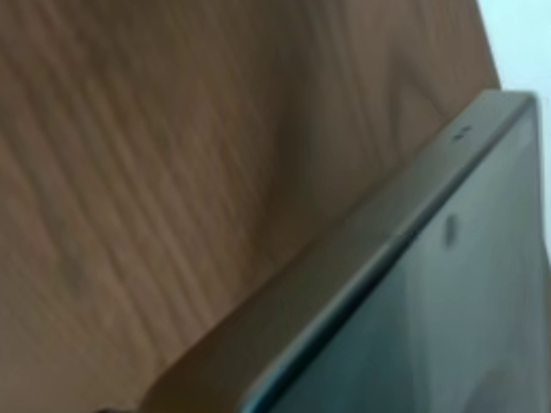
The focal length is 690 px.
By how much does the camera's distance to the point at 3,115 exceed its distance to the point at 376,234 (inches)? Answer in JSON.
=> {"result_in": 8.6}
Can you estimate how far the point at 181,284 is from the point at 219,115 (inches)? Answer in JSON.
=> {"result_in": 3.6}
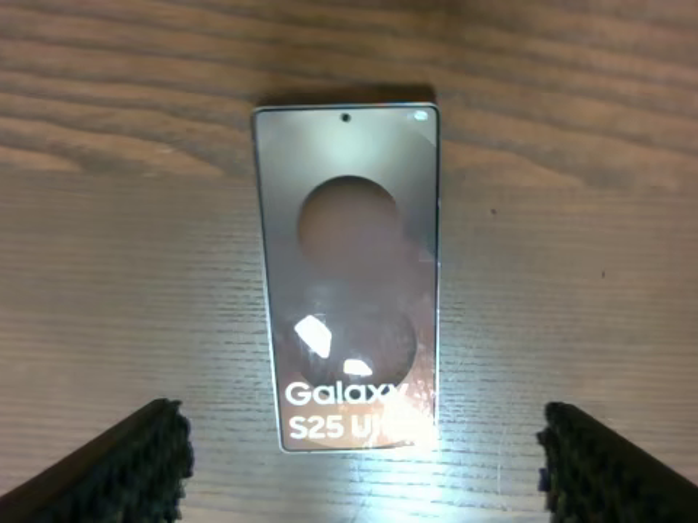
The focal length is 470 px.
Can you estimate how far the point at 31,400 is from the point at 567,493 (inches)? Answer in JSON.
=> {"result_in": 9.6}
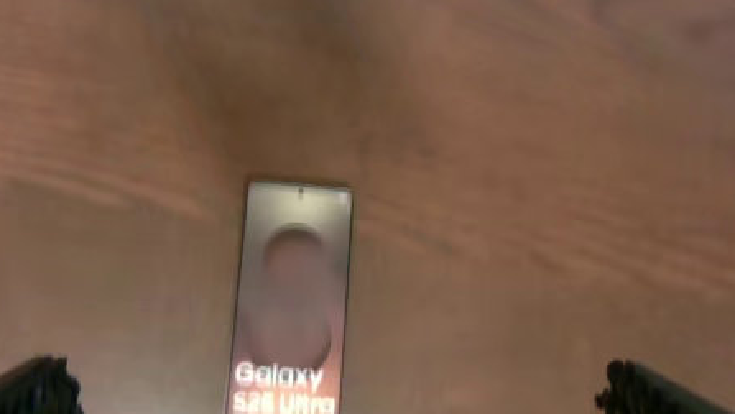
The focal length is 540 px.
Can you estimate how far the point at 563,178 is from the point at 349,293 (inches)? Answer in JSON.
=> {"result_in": 7.9}
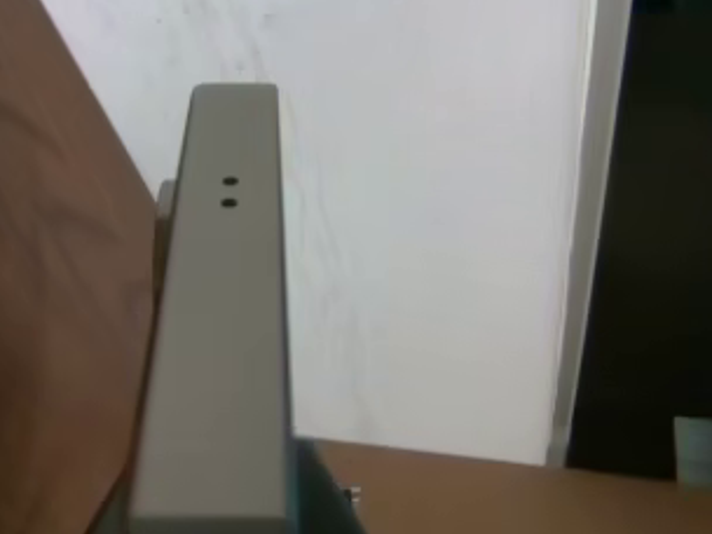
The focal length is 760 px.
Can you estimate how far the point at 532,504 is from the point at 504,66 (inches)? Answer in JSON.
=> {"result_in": 28.8}
